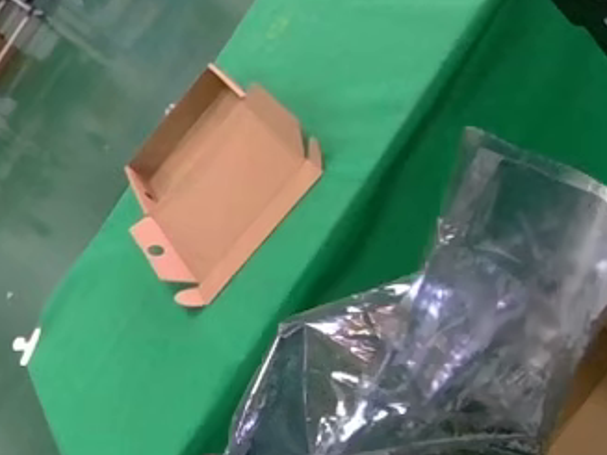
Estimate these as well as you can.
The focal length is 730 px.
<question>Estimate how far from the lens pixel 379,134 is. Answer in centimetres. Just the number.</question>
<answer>91.0</answer>
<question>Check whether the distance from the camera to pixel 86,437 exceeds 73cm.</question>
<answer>yes</answer>
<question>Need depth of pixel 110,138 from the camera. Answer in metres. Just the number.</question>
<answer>4.096</answer>
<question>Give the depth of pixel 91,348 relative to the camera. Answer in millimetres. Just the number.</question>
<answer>1145</answer>
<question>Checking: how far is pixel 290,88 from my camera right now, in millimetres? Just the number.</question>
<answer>1119</answer>
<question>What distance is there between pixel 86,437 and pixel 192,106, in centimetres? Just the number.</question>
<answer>57.4</answer>
